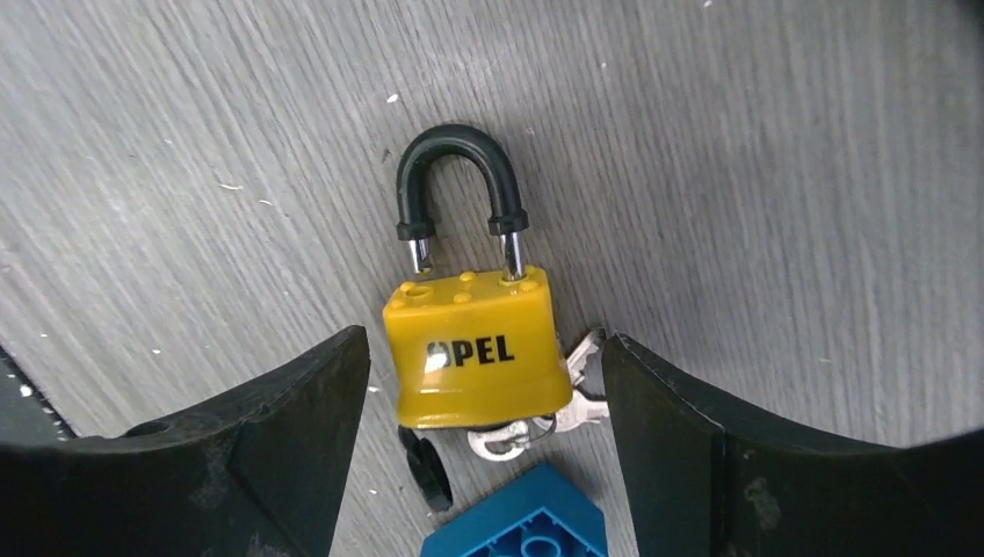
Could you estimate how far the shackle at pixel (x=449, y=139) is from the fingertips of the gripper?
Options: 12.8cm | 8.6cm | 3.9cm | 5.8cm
5.8cm
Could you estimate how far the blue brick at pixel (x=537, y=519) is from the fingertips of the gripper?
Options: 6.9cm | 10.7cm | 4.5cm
6.9cm
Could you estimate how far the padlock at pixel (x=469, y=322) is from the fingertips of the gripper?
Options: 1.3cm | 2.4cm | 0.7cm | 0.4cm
2.4cm
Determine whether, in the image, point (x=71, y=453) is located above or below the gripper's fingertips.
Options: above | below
below
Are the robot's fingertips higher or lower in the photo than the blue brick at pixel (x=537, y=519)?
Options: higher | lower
higher
